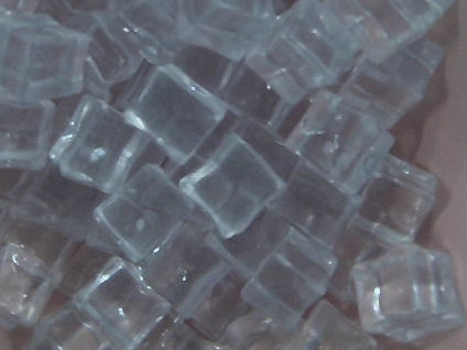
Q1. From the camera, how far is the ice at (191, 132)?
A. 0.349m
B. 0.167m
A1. B

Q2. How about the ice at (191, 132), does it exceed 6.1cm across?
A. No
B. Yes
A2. A

